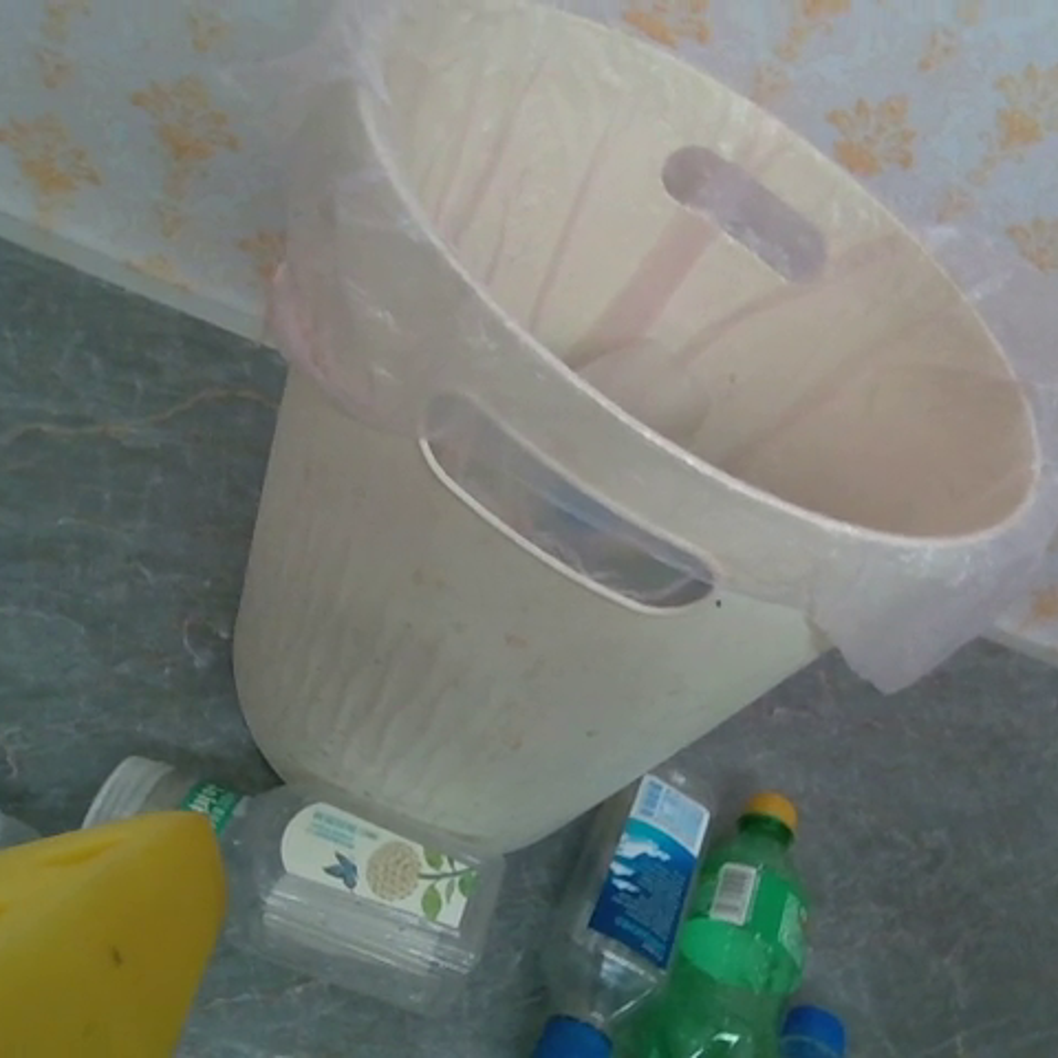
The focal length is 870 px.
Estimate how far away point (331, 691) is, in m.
0.33
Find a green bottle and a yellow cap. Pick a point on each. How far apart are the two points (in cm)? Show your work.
Green bottle: at (739, 964), depth ≈ 40.4 cm
Yellow cap: at (774, 805), depth ≈ 48.6 cm
Difference across the image ≈ 5.8 cm
Depth difference = 48.6 − 40.4 = 8.2 cm
Total distance = √(difference across the image² + depth difference²) = √(5.8² + 8.2²) = 10.0 cm
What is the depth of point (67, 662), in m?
0.39
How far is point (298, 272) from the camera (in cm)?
25.0
